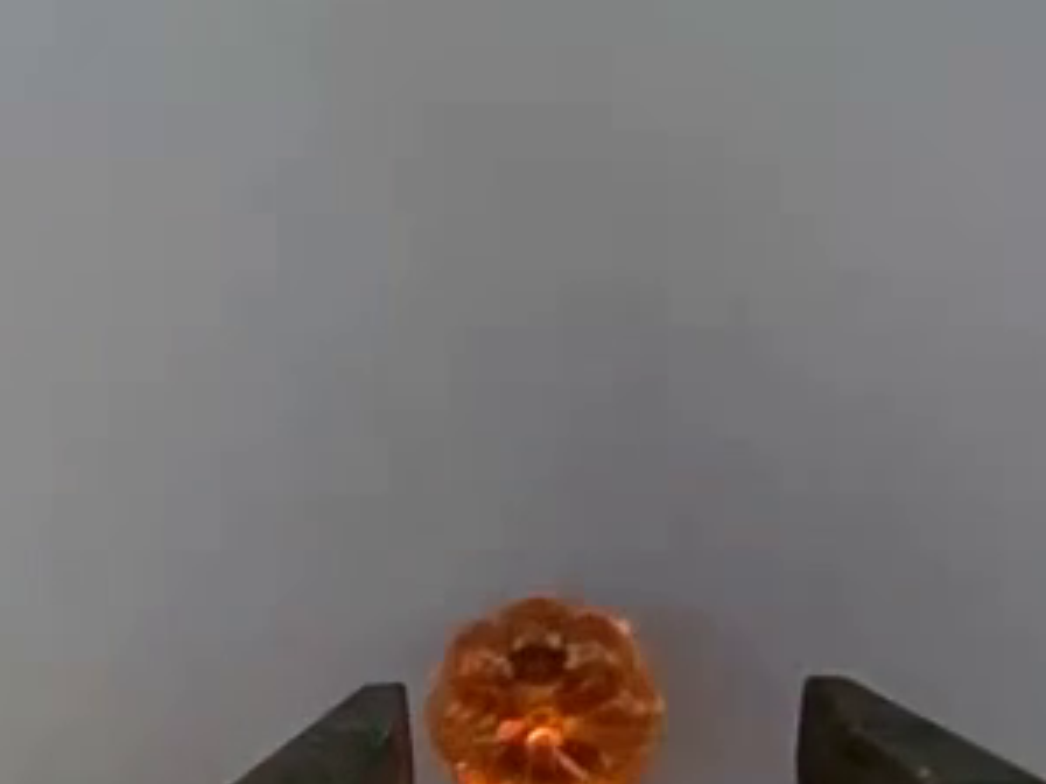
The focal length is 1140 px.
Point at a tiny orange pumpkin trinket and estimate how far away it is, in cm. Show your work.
Location: (543, 698)
Edges: (446, 761), (643, 662)
Size in the image = sqrt((643 - 446)^2 + (761 - 662)^2) = 220 px
Actual size ≈ 2.2 cm
Depth = focal length * actual size / size in the image = 1140 * 2.2 / 220 = 11.4 cm
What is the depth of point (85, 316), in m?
0.11
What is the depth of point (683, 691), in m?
0.12
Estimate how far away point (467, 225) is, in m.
0.11
